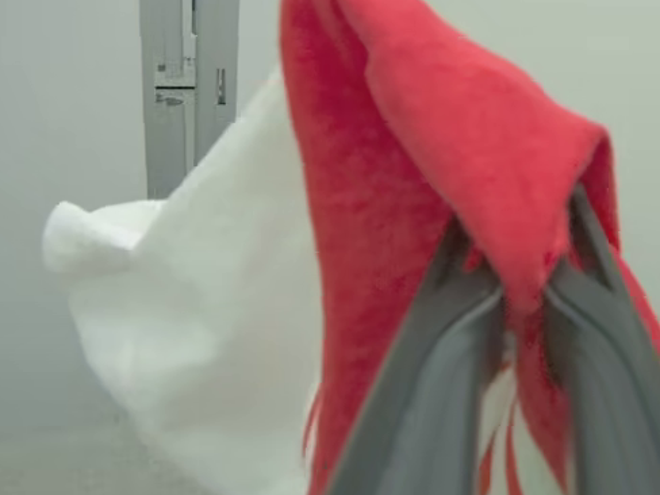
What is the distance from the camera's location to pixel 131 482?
1.281ft

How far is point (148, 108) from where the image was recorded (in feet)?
2.129

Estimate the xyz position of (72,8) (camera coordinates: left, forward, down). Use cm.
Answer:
(21.2, 59.4, -20.1)

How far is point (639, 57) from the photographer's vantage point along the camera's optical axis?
772 mm

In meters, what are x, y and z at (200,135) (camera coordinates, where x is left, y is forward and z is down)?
(0.120, 0.672, -0.108)

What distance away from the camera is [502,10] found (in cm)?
69.4

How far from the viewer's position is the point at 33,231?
67.1 cm

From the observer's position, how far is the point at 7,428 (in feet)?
2.467

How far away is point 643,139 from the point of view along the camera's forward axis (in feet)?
2.738

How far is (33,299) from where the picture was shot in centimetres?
70.3

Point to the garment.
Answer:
(421, 98)
